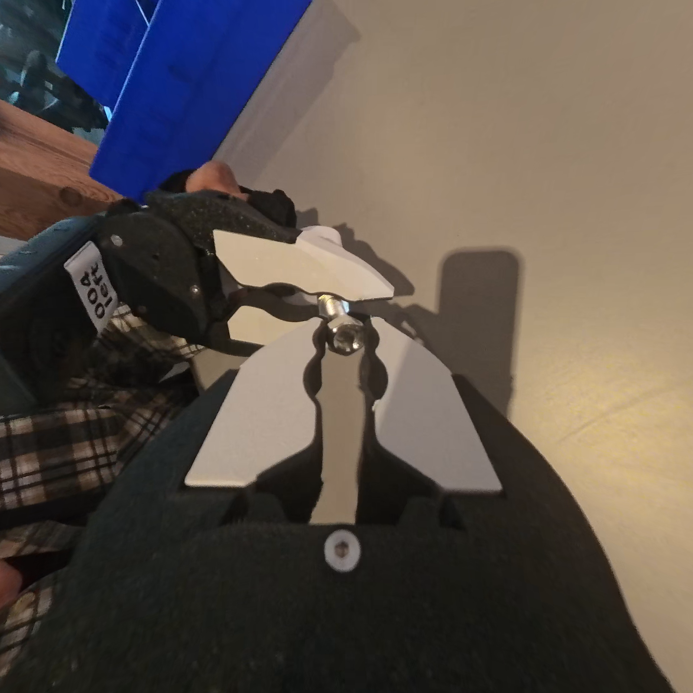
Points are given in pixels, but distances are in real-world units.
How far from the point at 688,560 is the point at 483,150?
0.26 m

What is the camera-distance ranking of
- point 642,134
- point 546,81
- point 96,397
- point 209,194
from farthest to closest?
point 96,397
point 546,81
point 642,134
point 209,194

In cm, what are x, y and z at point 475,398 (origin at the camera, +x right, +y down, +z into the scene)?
(3.7, 1.5, 8.6)

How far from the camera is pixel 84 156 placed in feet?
1.96

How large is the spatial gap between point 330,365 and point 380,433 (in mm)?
194

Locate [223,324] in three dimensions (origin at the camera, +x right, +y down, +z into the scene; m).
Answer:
(-0.073, -0.013, 0.177)

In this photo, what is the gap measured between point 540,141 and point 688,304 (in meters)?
0.12

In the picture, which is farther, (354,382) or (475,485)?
(354,382)

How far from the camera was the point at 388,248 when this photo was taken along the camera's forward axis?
240 mm

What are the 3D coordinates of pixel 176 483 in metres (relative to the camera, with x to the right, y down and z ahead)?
(-0.035, 0.029, 0.062)

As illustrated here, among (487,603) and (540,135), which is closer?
(487,603)

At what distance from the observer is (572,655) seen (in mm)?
40

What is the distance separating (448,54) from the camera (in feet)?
0.71

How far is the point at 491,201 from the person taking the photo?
0.20 meters

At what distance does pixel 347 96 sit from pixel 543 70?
0.15 m

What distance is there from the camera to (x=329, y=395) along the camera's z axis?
267mm

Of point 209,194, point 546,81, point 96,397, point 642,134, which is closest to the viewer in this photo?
point 209,194

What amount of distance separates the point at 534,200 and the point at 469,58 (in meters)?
0.12

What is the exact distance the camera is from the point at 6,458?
27.1 cm

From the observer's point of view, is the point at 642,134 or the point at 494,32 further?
the point at 494,32

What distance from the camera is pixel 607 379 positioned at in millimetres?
168

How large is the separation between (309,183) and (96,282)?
204 millimetres

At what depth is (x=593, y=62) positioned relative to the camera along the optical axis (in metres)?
0.17
